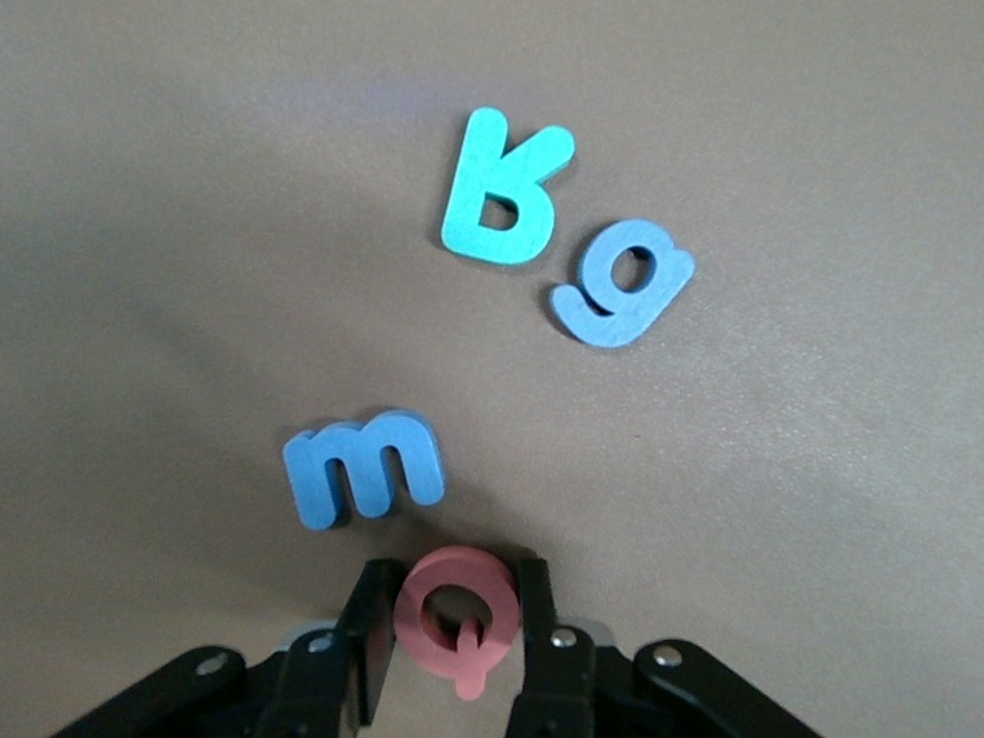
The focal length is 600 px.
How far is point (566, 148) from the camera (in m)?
0.140
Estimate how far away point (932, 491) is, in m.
0.159
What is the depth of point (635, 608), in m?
0.160
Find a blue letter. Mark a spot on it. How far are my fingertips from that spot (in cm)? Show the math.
Where the fingertips would meet: pixel (456, 588), depth ≈ 16.4 cm
Blue letter: pixel (511, 177), depth ≈ 14.0 cm
Ahead = object depth − fingertip depth = 14.0 − 16.4 = -2.4 cm
Right of the fingertips ≈ 1.5 cm
Down from the fingertips ≈ -10.5 cm
Straight-line distance = √(ahead² + right² + down²) = √((-2.4)² + 1.5² + (-10.5)²) = 10.9 cm
